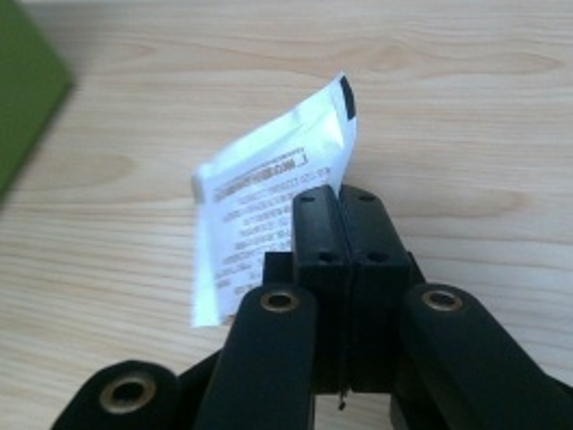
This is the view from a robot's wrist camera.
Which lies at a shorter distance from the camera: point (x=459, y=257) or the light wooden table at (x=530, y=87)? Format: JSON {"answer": "point (x=459, y=257)"}
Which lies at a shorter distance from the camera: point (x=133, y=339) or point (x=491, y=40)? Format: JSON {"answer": "point (x=133, y=339)"}
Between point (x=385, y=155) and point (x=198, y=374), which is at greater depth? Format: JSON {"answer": "point (x=385, y=155)"}
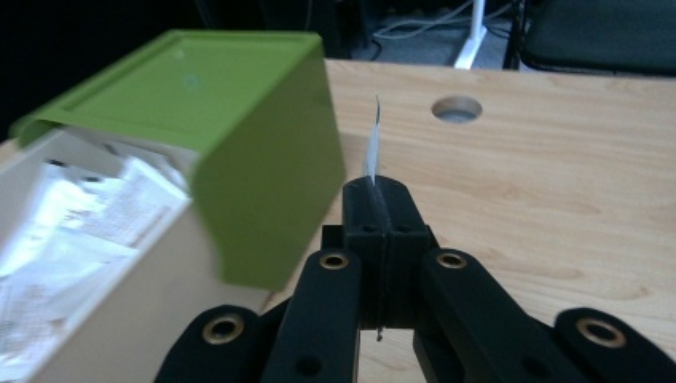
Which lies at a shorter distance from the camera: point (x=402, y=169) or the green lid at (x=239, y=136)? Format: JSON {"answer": "green lid at (x=239, y=136)"}
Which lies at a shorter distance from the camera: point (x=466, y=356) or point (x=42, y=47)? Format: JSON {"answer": "point (x=466, y=356)"}
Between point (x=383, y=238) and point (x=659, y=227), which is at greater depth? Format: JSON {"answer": "point (x=659, y=227)"}
